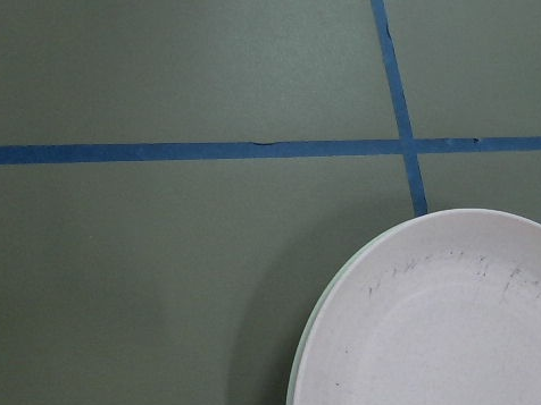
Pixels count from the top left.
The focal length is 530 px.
Is it the spot at (282, 396) or the spot at (515, 87) that's farther from the camera?
Answer:
the spot at (515, 87)
Please tell me the depth of the spot at (275, 371) as seen from the camera. Measure in millimetres.
Answer:
278 millimeters
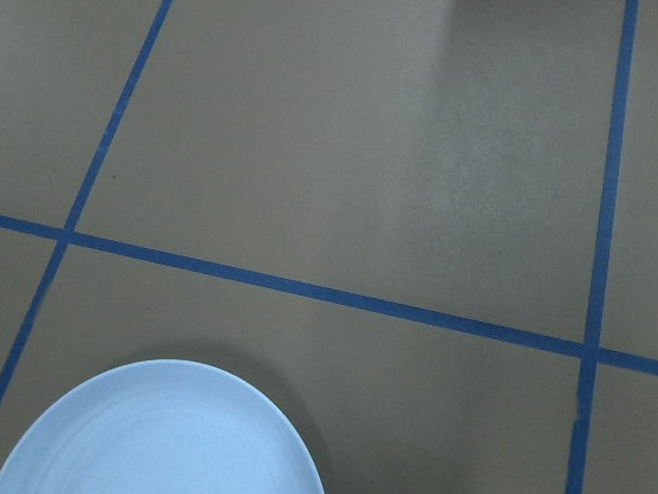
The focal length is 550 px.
Is it the spot at (346, 409) or the spot at (6, 184) that's farther from the camera?
Answer:
the spot at (6, 184)
Please tell me the depth of the spot at (255, 186) as seen from the camera. Measure in millimetres.
Answer:
431 millimeters
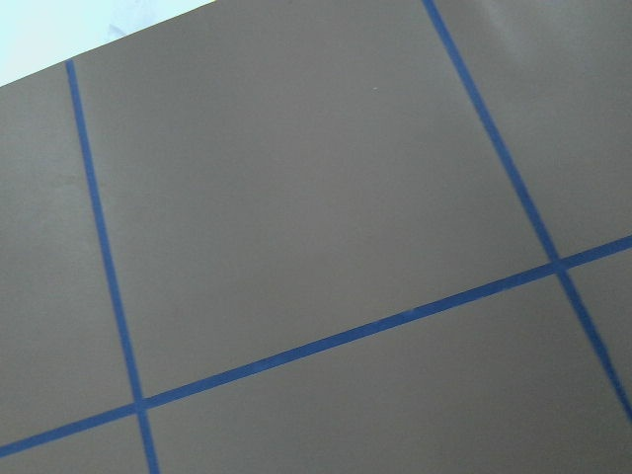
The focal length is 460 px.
Please tell me the depth of the spot at (407, 27) as seen from the camera. Measure in millimetres.
Answer:
475 millimeters
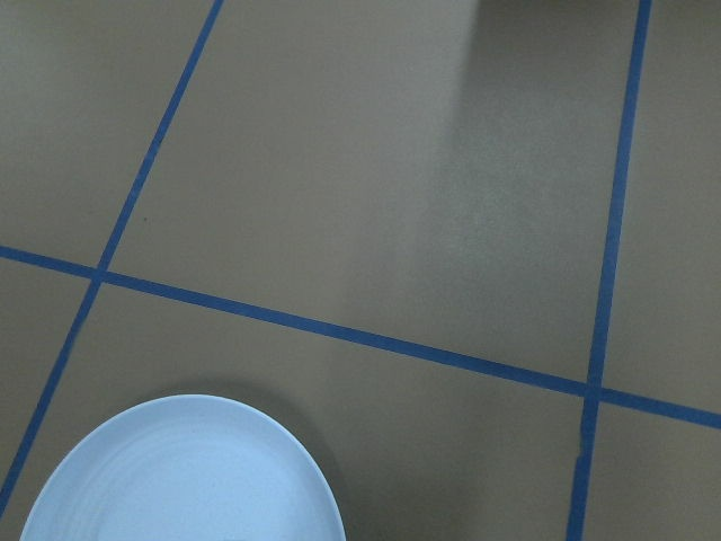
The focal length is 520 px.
Please tell me the depth of the spot at (14, 473) as seen from the camera. Measure in millimetres.
Answer:
396 millimeters
